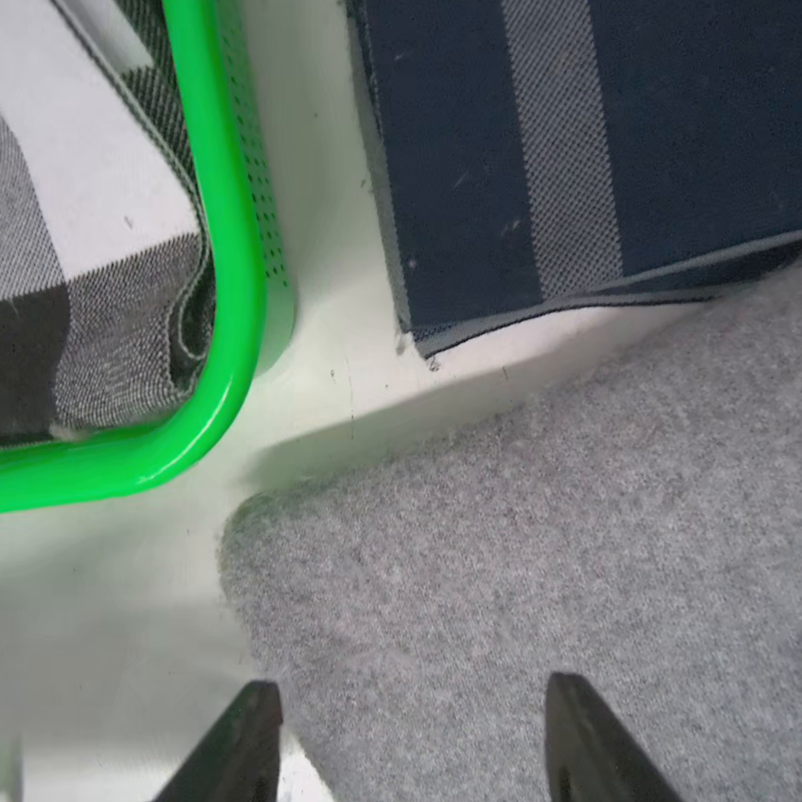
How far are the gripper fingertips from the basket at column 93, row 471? Approximately 12 cm.
